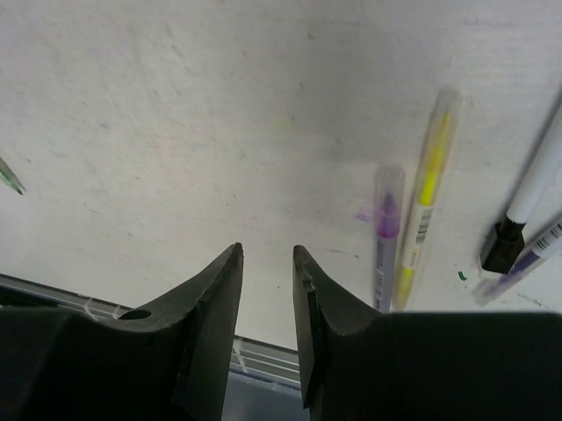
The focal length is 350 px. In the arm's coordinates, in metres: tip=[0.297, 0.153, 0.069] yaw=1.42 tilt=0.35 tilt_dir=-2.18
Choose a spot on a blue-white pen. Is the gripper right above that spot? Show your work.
Blue-white pen: pixel (547, 246)
Spot straight below the gripper: (302, 179)
Error right in the image ≈ 0.122 m
Error up in the image ≈ -0.005 m
Image right, in the arm's axes = (cos(yaw), sin(yaw)) = (cos(1.42), sin(1.42)) = (0.150, 0.989)
Image up, in the arm's axes = (-sin(yaw), cos(yaw)) = (-0.989, 0.150)
Move = error right × image right + error up × image up = 0.122 × (0.150, 0.989) + (-0.005) × (-0.989, 0.150) = (0.023, 0.120) m
New position = tip + move = (0.297, 0.153) + (0.023, 0.120) = (0.320, 0.273) m
Distance to move = √(0.023² + 0.120²) = 0.122 m
Lined up (within 0.02 m)? 0.122 ≥ 0.02, so no
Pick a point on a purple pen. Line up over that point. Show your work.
Purple pen: pixel (389, 175)
Spot straight below the gripper: (302, 179)
Error right in the image ≈ 0.045 m
Error up in the image ≈ 0.013 m
Image right, in the arm's axes = (cos(yaw), sin(yaw)) = (cos(1.42), sin(1.42)) = (0.150, 0.989)
Image up, in the arm's axes = (-sin(yaw), cos(yaw)) = (-0.989, 0.150)
Move = error right × image right + error up × image up = 0.045 × (0.150, 0.989) + 0.013 × (-0.989, 0.150) = (-0.006, 0.046) m
New position = tip + move = (0.297, 0.153) + (-0.006, 0.046) = (0.291, 0.199) m
Distance to move = √((-0.006)² + 0.046²) = 0.046 m
Lined up already (within 0.02 m)? 0.046 ≥ 0.02, so no
